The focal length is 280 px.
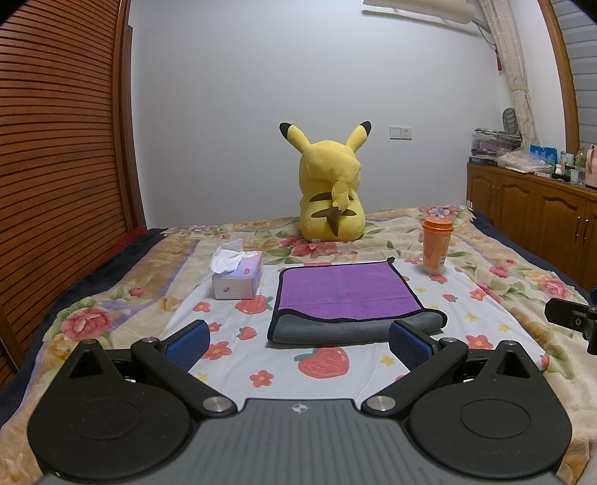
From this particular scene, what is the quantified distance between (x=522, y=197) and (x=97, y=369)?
1.862 meters

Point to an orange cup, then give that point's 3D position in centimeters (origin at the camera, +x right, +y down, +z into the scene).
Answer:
(435, 246), at (32.3, -2.8, 61.6)

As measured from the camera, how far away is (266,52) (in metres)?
1.519

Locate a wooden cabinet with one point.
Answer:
[541, 216]

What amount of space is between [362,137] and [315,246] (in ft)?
1.550

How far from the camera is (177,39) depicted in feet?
4.646

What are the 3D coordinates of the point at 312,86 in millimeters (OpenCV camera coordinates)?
(73, -1167, 1629)

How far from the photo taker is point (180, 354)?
0.349ft

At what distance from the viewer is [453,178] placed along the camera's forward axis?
6.125 feet

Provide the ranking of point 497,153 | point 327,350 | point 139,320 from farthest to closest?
point 497,153, point 139,320, point 327,350

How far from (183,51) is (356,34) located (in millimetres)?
1255

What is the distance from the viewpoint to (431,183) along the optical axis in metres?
1.887

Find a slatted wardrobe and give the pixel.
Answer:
(56, 149)

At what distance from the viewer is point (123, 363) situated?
8.1cm

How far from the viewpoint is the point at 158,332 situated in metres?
0.487

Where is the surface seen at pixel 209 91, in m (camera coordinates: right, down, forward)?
(-0.647, -1.163, 1.599)

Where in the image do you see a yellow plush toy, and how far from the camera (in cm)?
(330, 187), 90.5 cm

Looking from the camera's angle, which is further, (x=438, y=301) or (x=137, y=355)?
(x=438, y=301)

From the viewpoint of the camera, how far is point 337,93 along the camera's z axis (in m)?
1.651

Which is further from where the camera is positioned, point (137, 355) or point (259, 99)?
point (259, 99)

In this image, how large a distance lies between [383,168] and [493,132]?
889mm

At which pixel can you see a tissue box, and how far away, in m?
(239, 278), 0.567 m

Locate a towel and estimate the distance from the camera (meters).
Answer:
(343,289), 0.600 meters
